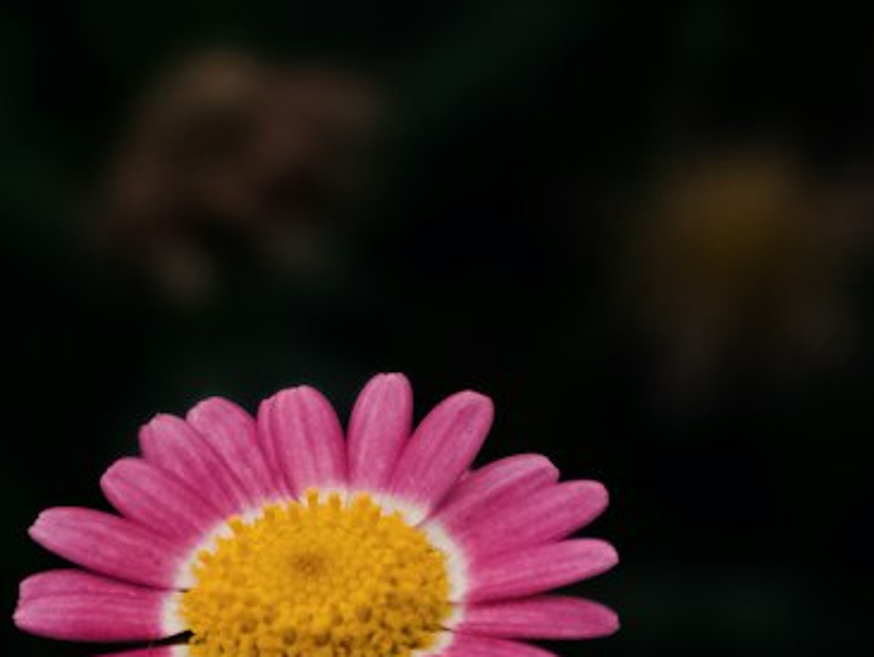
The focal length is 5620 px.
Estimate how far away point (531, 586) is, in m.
0.411
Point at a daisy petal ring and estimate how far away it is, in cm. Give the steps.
Position in the image: (311, 593)
Edges: (17, 622), (605, 543)
Size in pixels = sqrt((605 - 17)^2 + (622 - 543)^2) = 593 px
Actual size ≈ 4.4 cm
Depth = focal length * actual size / size in pixels = 5620 * 4.4 / 593 = 41.7 cm
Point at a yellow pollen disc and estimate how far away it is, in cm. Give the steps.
Position in the image: (314, 600)
Edges: (187, 629), (447, 567)
Size in pixels = sqrt((447 - 187)^2 + (629 - 567)^2) = 267 px
Actual size ≈ 2.0 cm
Depth = focal length * actual size / size in pixels = 5620 * 2.0 / 267 = 42.1 cm
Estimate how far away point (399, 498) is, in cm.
42.2
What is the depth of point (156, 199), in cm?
61.6
